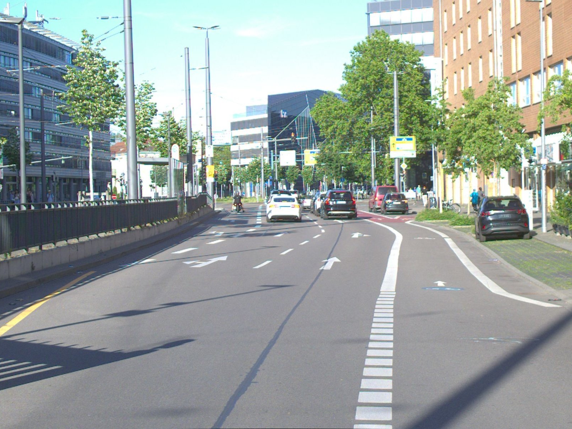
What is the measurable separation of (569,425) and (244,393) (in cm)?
259

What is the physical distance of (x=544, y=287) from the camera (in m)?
22.5

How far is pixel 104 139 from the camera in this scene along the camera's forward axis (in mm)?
35834

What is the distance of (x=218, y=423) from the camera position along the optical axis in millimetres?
8469

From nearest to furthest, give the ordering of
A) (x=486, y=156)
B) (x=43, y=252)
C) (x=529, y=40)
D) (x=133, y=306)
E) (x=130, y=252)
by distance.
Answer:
(x=133, y=306) → (x=43, y=252) → (x=130, y=252) → (x=486, y=156) → (x=529, y=40)

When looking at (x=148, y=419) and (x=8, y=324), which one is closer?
(x=148, y=419)

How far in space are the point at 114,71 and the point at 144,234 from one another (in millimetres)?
5322

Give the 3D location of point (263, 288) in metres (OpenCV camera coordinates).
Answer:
(-0.39, 1.29, 21.53)

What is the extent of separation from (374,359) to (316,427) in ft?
11.3

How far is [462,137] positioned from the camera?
57.5 meters

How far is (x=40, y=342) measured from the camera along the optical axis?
12976mm

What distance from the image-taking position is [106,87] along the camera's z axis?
36192mm

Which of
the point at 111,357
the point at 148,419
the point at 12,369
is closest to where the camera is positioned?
the point at 148,419

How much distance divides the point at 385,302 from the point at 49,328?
19.5 feet

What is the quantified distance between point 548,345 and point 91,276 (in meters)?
13.1

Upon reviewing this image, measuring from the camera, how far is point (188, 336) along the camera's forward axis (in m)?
13.8

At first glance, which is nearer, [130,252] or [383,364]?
[383,364]

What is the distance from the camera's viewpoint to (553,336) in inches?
550

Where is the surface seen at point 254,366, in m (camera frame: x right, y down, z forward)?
(-0.29, 1.39, 11.24)

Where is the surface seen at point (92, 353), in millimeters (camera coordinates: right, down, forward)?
(-1908, 1362, 12041)

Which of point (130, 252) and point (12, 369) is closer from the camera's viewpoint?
point (12, 369)

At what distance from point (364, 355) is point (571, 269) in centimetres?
1628

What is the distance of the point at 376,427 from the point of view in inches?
331
